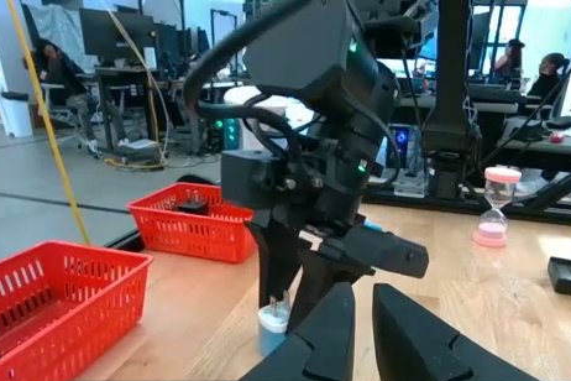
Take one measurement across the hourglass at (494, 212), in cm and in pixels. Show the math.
Actual size ≈ 10.5 cm
Endpoints: (487, 246), (504, 167)
Apparent size = sqrt((504 - 487)^2 + (246 - 167)^2) = 81 px
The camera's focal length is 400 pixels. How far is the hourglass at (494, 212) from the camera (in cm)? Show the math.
Distance = focal length * actual size / apparent size = 400 * 10.5 / 81 = 51.9 cm
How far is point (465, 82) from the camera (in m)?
0.565
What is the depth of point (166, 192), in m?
0.513
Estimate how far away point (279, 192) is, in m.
0.250
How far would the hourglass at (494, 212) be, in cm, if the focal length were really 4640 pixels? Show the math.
Distance = focal length * actual size / apparent size = 4640 * 10.5 / 81 = 601.5 cm
